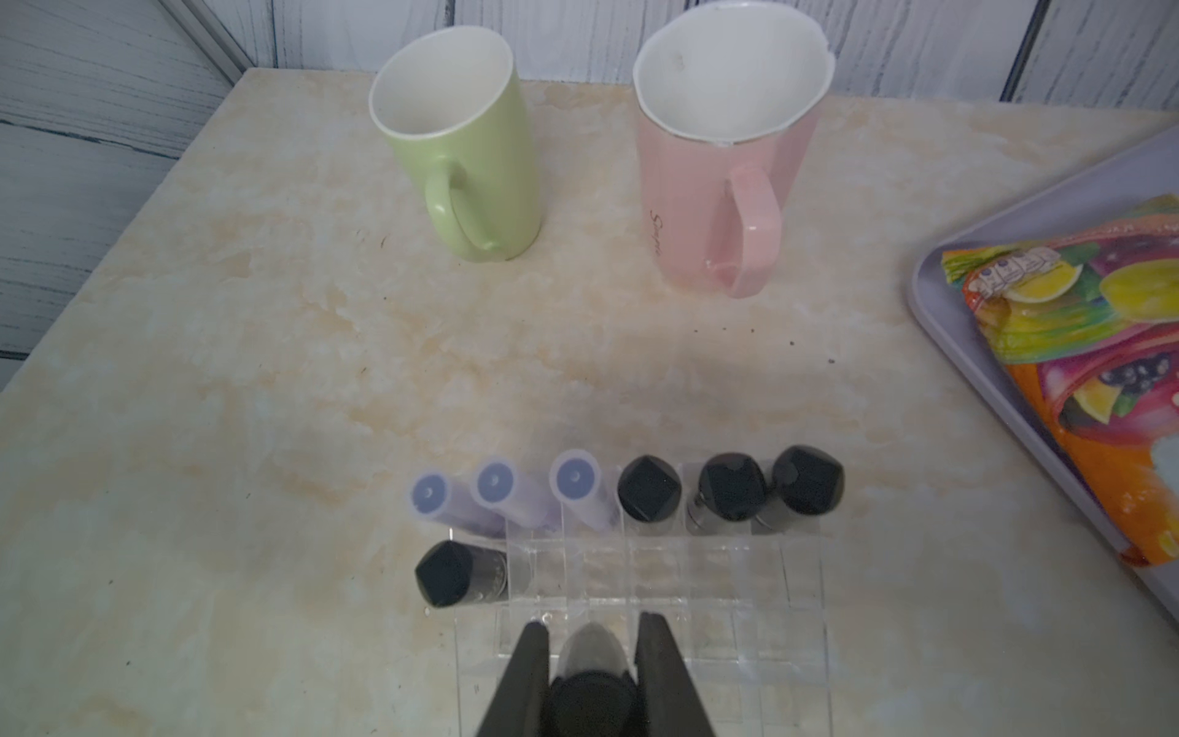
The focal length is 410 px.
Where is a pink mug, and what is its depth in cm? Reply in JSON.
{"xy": [734, 70], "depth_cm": 20.2}
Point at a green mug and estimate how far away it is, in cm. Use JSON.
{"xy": [448, 111], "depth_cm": 24.8}
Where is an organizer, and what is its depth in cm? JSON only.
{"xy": [743, 651], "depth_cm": 19.3}
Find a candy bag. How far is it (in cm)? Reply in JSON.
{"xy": [1074, 300], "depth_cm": 19.3}
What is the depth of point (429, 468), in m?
0.251
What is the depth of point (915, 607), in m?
0.189
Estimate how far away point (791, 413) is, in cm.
22.8
